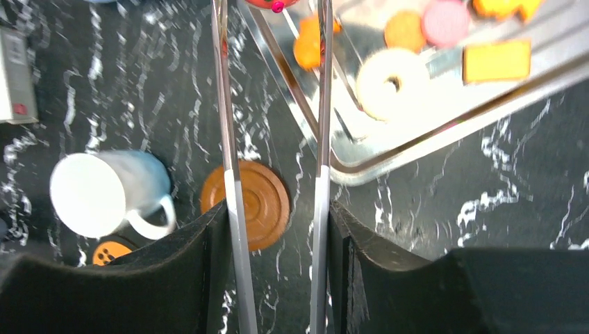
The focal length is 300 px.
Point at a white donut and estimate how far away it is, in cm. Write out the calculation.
Pixel: (395, 64)
Opposite edges: (357, 98), (426, 67)
Size in pixels = sqrt((426 - 357)^2 + (98 - 67)^2) = 76 px
Actual size ≈ 6.8 cm
Depth = focal length * actual size / size in pixels = 300 * 6.8 / 76 = 26.8 cm
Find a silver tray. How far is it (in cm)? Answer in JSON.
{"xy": [375, 145], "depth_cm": 32.6}
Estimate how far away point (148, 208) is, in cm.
34.1
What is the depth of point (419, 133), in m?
0.32
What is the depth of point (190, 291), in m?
0.08
